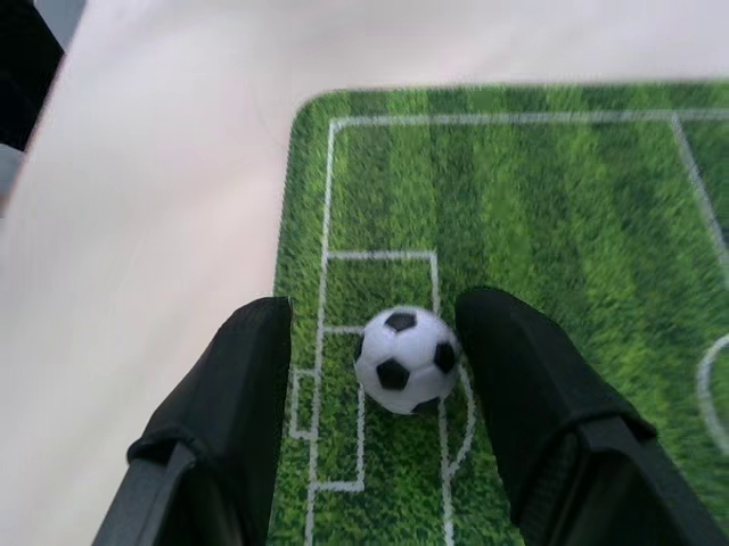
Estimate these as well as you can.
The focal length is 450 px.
(1) Give me the depth of the point at <504, 195>. Tell me briefly.
Solution: 12.9 cm from the camera.
(2) Figure out whether the point at <104, 113> or the point at <598, 354> is nearer the camera. Tell me briefly.
Solution: The point at <598, 354>, it seems.
(3) Where in the image do you see a ball, and how far from the camera (in cm)?
Solution: <407, 358>, 9.4 cm
